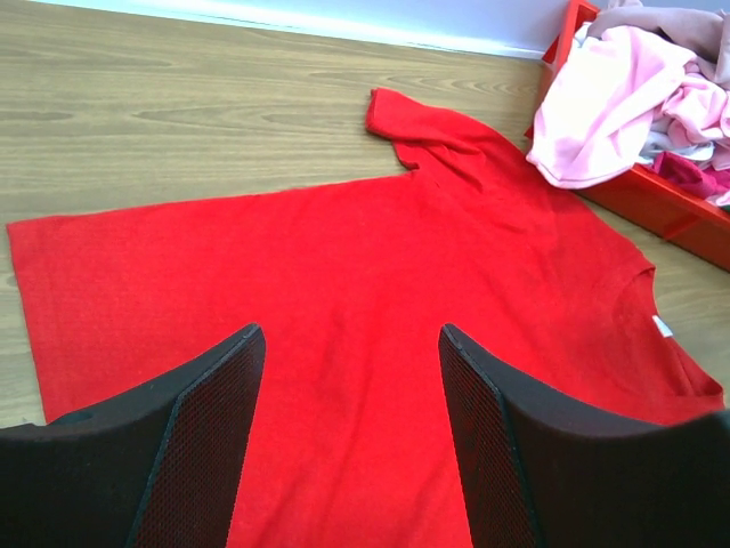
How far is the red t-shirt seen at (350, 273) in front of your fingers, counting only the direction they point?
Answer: 18.8 centimeters
